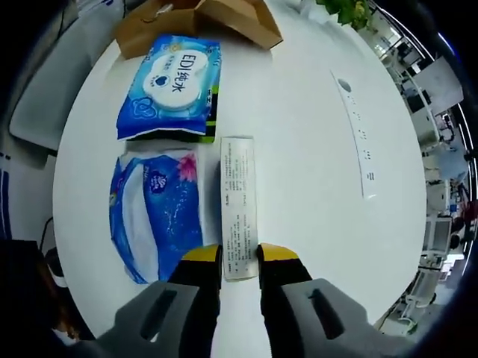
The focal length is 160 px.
How far should the jaws open to grab the long white printed carton at 239,198? (in inches) Roughly is fine. Number only.
1

I want to know how far the white power strip at 360,133 is from the camera. (in inches) Roughly is fine. Number only.
9

the depth at the blue soft tissue pack at 154,212? (in inches) Roughly is fine. Number only.
4

Work out how far the long white printed carton at 239,198 is from the camera's viewpoint. (in inches) Roughly is fine. Number only.
5

